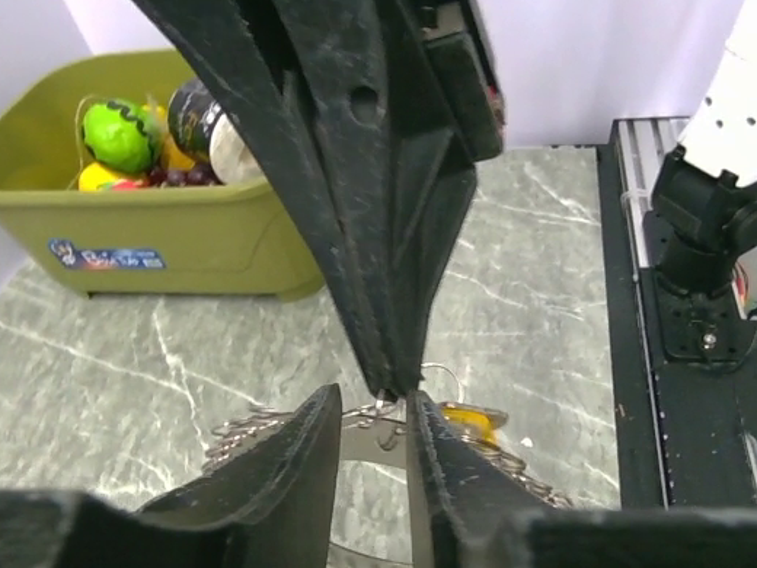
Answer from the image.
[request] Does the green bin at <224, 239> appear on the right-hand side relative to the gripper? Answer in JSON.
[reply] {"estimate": false}
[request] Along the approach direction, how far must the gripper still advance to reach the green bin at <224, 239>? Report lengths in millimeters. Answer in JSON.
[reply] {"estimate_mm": 319}
